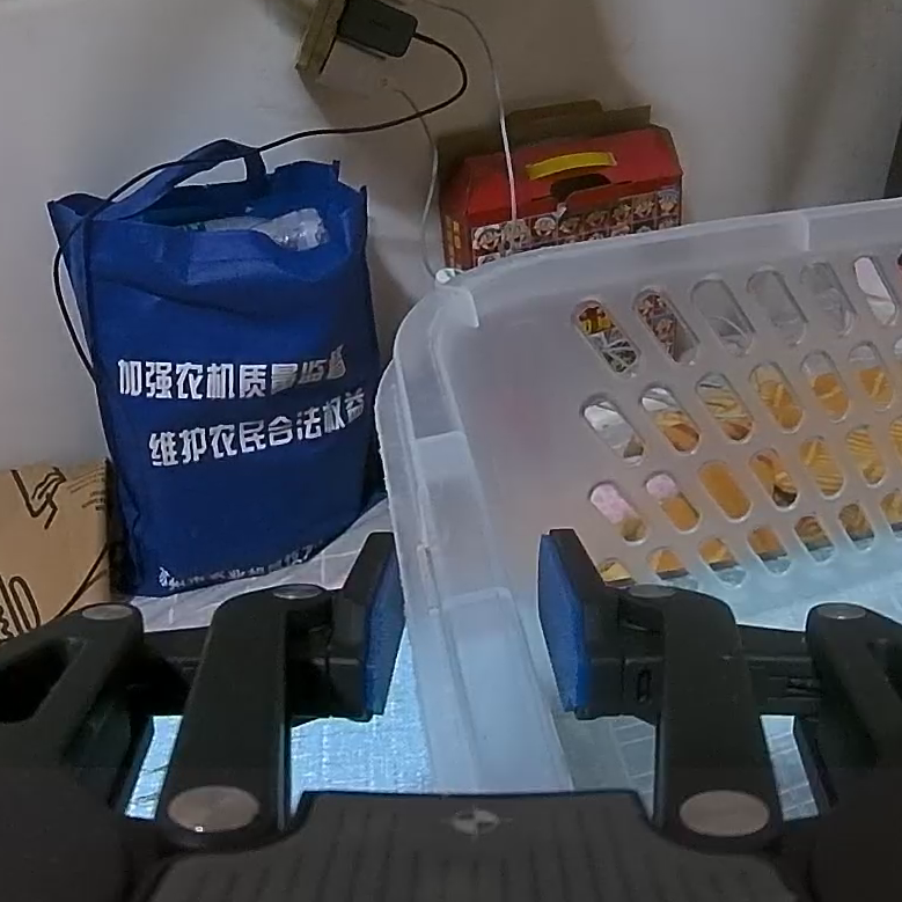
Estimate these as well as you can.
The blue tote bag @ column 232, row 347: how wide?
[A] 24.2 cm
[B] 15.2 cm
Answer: A
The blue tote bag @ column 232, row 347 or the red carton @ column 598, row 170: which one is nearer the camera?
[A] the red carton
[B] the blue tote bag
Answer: B
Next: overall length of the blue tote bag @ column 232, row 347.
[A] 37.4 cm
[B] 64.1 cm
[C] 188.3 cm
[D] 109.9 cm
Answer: A
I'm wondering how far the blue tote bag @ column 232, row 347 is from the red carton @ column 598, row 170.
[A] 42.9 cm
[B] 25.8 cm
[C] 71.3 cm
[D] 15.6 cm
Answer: A
